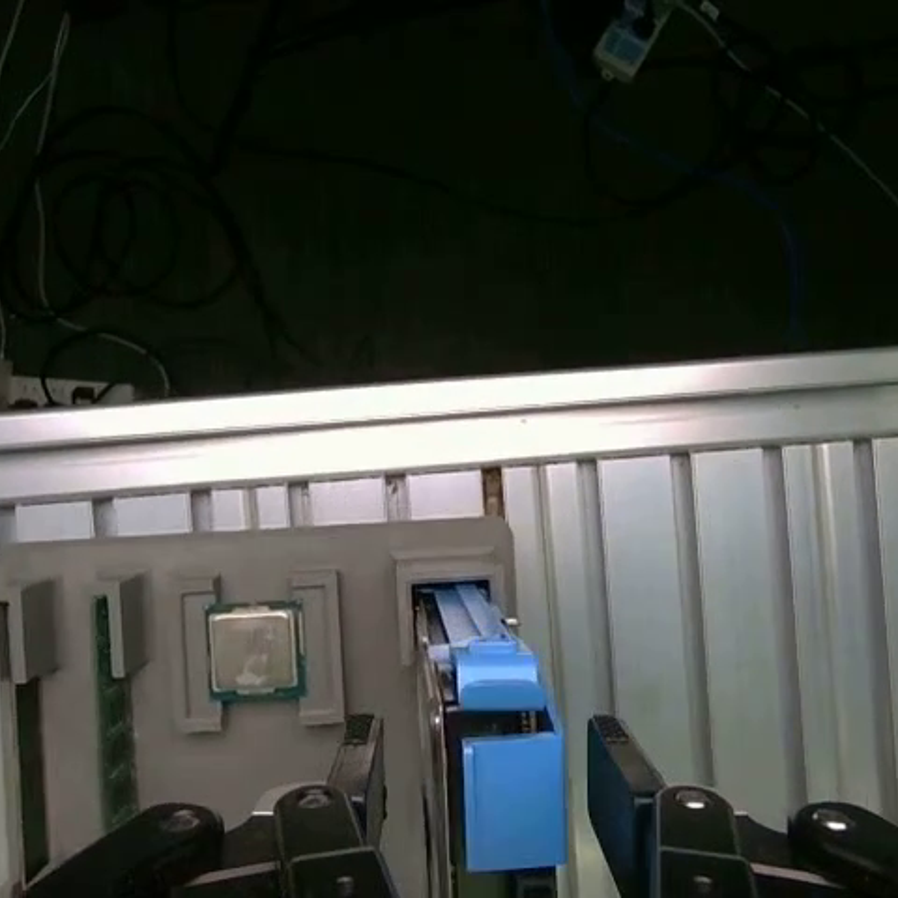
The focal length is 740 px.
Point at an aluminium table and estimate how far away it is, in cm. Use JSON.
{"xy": [788, 616], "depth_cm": 31.2}
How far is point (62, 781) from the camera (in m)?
0.286
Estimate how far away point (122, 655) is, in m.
0.268
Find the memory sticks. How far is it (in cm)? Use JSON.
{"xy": [115, 730], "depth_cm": 27.4}
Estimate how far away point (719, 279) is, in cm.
116.9
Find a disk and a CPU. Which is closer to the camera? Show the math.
Disk: at (507, 786), depth ≈ 14.6 cm
CPU: at (251, 651), depth ≈ 28.0 cm
Comparison: 14.6 < 28.0
Closer to the camera: disk
